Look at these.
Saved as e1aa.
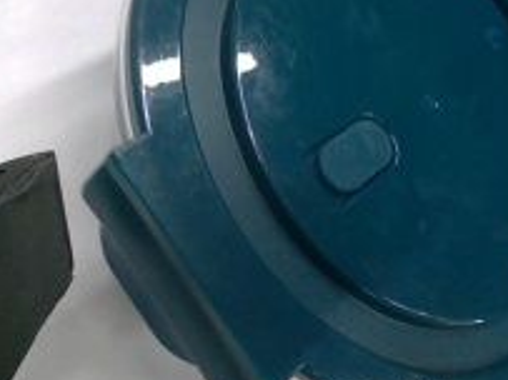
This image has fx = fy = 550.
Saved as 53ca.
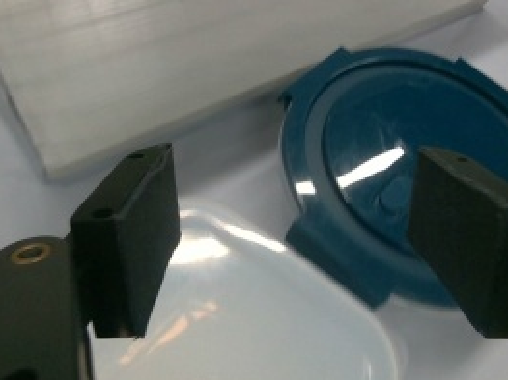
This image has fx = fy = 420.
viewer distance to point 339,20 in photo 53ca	0.321 metres
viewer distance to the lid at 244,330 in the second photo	0.220 metres
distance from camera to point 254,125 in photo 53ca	0.283 metres
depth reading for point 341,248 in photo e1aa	0.106 metres
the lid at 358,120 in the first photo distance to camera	0.119 metres
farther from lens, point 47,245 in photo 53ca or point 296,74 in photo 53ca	point 296,74 in photo 53ca
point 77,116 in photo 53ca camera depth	0.252 metres
